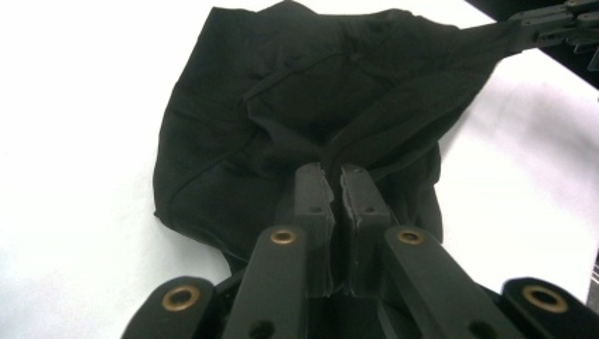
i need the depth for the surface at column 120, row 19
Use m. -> The camera is 0.240 m from the surface at column 120, row 19.
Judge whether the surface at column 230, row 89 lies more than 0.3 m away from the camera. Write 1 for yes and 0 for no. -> 0
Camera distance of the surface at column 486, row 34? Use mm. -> 220 mm, roughly.
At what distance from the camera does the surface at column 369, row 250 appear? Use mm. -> Around 79 mm.
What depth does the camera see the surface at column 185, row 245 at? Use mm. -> Looks like 163 mm.
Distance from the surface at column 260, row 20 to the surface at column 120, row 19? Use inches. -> It comes to 4.6 in.
